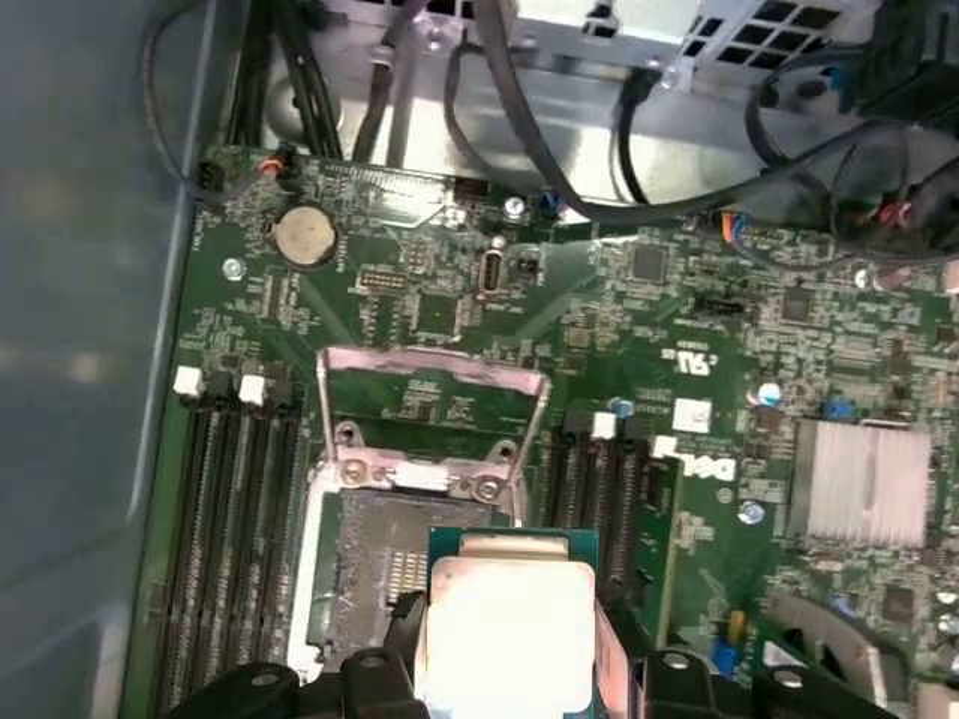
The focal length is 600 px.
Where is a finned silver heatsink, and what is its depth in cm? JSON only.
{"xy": [857, 480], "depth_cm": 21.0}
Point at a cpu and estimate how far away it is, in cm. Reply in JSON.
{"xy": [502, 631], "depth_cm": 14.9}
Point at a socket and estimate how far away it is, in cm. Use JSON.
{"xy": [376, 559], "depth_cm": 20.5}
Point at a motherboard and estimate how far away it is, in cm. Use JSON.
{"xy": [451, 300], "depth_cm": 21.3}
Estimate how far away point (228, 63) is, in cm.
22.1
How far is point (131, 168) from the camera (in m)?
0.17
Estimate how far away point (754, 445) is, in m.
0.22
